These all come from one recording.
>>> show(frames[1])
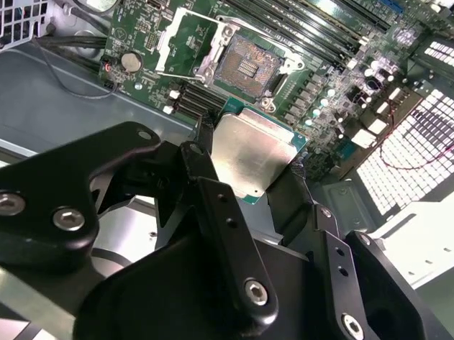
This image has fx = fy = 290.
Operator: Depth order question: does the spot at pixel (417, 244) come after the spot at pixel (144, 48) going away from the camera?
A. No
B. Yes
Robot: B.
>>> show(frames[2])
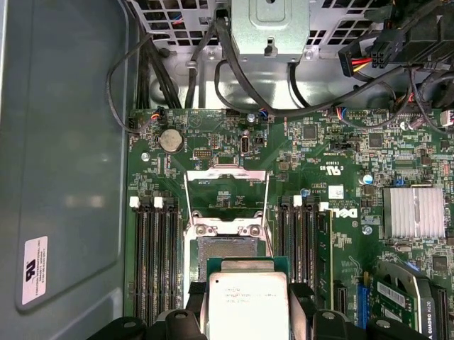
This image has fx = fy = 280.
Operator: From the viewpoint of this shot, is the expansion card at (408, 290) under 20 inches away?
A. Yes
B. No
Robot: A.
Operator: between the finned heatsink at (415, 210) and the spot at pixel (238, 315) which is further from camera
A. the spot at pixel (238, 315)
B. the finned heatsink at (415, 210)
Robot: B.
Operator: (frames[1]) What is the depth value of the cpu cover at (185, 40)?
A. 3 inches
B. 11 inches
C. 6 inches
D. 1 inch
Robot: B.
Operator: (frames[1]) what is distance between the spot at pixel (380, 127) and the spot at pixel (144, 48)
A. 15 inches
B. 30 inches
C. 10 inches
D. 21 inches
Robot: C.
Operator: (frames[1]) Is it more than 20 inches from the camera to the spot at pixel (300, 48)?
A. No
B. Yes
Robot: A.
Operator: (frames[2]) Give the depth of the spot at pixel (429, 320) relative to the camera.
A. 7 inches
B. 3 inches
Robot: A.
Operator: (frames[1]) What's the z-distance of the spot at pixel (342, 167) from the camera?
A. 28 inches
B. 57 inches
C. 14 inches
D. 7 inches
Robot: C.
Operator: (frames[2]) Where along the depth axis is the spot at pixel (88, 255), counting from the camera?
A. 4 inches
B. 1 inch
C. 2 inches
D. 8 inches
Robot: D.
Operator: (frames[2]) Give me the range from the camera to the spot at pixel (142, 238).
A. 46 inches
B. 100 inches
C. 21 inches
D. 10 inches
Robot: D.
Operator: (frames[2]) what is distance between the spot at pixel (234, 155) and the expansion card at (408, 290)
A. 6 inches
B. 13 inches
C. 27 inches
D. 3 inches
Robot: A.
